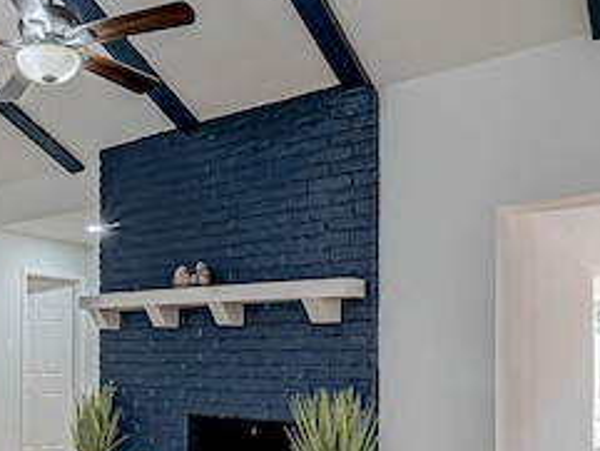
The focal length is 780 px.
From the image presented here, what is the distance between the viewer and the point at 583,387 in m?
8.40

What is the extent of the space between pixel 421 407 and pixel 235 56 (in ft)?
7.75

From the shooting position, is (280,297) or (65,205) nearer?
(280,297)

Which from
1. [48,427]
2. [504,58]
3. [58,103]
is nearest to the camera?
[504,58]

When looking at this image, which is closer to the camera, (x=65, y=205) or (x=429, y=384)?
(x=429, y=384)

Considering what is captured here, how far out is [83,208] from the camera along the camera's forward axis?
6237 millimetres

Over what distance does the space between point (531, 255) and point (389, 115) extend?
1.38m

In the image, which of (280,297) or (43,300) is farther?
(43,300)

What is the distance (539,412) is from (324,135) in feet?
8.15

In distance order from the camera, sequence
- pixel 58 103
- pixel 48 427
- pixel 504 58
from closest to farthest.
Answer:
1. pixel 504 58
2. pixel 58 103
3. pixel 48 427

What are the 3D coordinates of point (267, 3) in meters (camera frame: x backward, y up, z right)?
(-4.44, 1.23, -0.21)

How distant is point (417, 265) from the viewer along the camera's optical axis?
4823 mm

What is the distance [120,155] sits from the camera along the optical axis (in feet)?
19.6

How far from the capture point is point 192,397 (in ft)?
18.0

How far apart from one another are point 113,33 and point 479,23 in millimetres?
2018

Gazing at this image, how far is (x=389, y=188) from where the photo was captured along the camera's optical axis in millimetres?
4954

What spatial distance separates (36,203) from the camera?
6520 millimetres

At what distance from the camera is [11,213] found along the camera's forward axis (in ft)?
21.9

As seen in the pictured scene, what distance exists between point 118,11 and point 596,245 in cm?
454

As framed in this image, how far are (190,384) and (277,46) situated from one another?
2411 millimetres

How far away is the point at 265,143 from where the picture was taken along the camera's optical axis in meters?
5.29

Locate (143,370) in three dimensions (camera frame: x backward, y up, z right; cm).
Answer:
(-574, -109, -119)

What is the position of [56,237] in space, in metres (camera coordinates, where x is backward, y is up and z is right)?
(-7.52, -0.12, -2.45)
